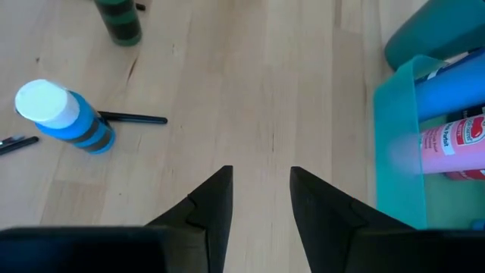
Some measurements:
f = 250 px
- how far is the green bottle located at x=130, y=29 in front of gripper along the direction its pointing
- 173 mm
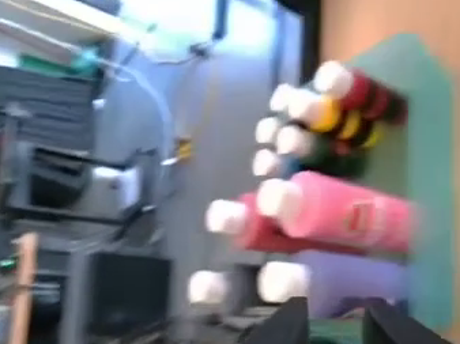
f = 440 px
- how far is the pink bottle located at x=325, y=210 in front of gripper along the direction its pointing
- 205 mm
